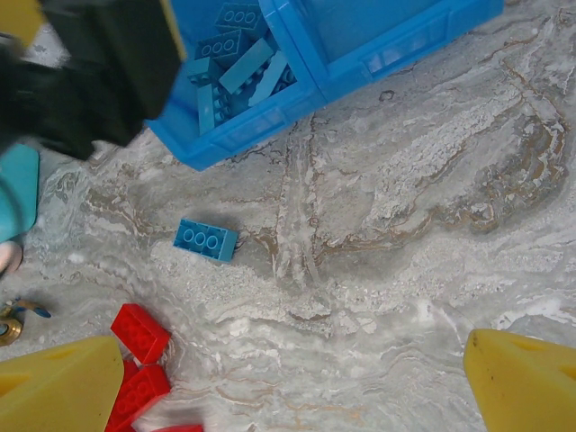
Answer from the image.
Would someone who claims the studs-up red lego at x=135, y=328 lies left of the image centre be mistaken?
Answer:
no
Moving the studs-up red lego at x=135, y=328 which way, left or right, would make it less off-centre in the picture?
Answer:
right
